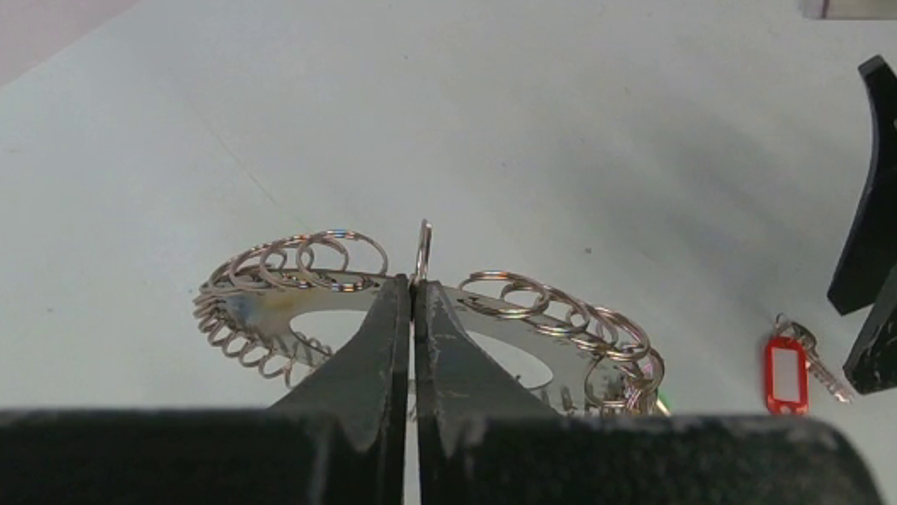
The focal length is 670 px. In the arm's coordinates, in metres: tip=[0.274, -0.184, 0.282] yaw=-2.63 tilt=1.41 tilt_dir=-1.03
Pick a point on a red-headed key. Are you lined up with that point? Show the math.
Red-headed key: at (785, 356)
Going straight down, the gripper lands at: (492, 478)
Error right in the picture ≈ 0.174 m
Error up in the picture ≈ 0.061 m
Picture right, in the arm's axes = (cos(yaw), sin(yaw)) = (cos(-2.63), sin(-2.63)) = (-0.872, -0.490)
Picture up, in the arm's axes = (-sin(yaw), cos(yaw)) = (0.490, -0.872)
Move = error right * picture right + error up * picture up = 0.174 * (-0.872, -0.490) + 0.061 * (0.490, -0.872) = (-0.122, -0.138) m
New position = tip + move = (0.274, -0.184) + (-0.122, -0.138) = (0.152, -0.322) m
Length of the move = sqrt((-0.122)^2 + (-0.138)^2) = 0.184 m
Lined up (within 0.02 m)? 0.184 >= 0.02, so no
